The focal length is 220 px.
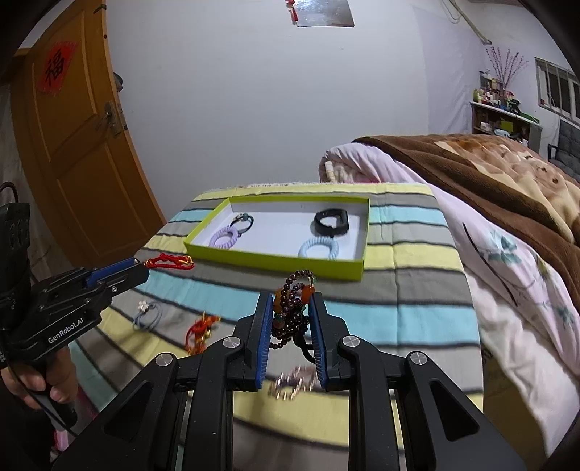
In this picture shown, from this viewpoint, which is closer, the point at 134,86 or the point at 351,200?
the point at 351,200

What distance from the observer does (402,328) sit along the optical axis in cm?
19.5

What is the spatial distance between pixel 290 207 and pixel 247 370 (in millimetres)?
361

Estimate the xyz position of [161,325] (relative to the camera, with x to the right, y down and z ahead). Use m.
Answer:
(-0.172, 0.112, 0.254)

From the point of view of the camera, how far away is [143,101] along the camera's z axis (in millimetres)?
917

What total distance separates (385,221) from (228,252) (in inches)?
9.81

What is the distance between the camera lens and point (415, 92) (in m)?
1.210

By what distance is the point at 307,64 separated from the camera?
1022 mm

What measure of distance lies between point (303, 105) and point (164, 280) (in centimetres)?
127.9

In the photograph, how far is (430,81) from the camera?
45.44 inches

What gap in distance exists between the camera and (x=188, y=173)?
4.159ft

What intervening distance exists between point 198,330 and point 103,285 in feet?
0.424

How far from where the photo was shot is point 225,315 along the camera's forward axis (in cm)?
25.5

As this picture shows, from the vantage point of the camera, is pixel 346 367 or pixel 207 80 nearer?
pixel 346 367

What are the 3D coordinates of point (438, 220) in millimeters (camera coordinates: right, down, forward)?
(250, -38, 310)

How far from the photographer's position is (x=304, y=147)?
1.342 m

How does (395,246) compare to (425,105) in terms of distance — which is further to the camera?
(425,105)
